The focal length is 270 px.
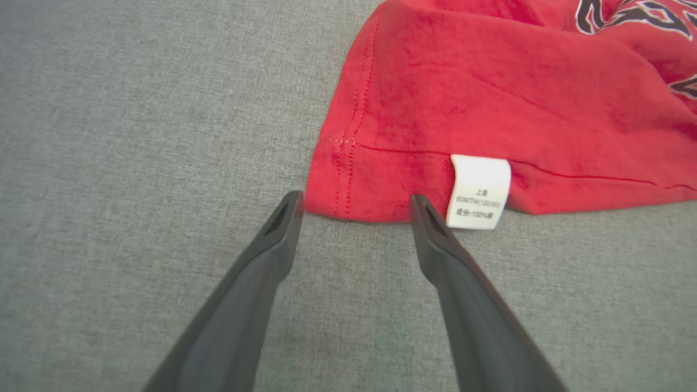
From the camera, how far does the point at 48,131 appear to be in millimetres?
109

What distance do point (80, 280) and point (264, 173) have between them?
7.9 centimetres

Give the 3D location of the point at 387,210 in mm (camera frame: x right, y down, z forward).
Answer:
(17, 10, 110)

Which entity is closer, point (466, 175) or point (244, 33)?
point (466, 175)

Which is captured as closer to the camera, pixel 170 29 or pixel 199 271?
pixel 199 271

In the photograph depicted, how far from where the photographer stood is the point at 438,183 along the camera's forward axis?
0.107 metres

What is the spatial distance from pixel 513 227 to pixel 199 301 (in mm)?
138

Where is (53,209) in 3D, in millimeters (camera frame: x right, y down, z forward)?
(-117, 9, 100)

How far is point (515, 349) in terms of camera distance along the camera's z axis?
54 mm

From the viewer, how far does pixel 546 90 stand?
123mm

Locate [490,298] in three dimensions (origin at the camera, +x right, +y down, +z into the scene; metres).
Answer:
(0.035, 0.027, 0.064)

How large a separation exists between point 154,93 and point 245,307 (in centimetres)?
11.2

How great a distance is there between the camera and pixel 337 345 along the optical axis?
0.334 ft

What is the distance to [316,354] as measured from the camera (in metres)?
0.100

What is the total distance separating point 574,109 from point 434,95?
0.261 ft

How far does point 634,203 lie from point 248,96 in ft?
0.666

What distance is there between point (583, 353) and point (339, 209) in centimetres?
12.9

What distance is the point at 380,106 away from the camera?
4.57 inches

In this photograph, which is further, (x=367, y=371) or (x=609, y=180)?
(x=609, y=180)

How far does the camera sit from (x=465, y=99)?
11.4 cm

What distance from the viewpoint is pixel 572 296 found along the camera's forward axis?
0.118 m
